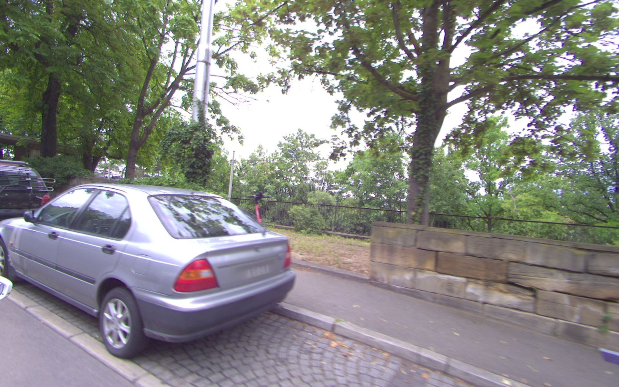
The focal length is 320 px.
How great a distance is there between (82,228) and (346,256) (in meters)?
4.98

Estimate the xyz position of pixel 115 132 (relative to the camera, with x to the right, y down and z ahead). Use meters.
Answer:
(-8.85, -3.06, 14.43)

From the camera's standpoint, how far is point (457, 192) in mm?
24416

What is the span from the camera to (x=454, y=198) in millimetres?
27995

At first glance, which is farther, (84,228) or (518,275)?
(518,275)

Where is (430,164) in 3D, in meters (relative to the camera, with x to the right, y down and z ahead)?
(2.09, -0.63, 5.55)

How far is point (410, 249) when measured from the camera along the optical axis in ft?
15.4

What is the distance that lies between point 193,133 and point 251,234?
5338mm

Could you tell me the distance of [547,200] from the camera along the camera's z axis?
2379 cm

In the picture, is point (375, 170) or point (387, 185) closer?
point (375, 170)

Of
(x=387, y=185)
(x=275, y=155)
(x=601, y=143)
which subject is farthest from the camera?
(x=275, y=155)

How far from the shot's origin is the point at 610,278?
3576mm

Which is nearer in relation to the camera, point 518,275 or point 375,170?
point 518,275

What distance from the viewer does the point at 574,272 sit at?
3697mm

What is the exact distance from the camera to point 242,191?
121ft

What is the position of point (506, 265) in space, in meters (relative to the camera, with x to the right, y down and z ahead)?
(2.49, 0.77, 4.06)

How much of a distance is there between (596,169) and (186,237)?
2950 centimetres

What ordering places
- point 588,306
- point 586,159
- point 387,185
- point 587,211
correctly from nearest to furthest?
point 588,306, point 586,159, point 587,211, point 387,185

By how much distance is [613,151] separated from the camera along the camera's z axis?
798 inches

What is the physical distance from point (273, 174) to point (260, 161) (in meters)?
2.50

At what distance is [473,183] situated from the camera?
2878 cm

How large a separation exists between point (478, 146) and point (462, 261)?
19.1 ft

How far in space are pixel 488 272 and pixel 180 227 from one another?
4.03m
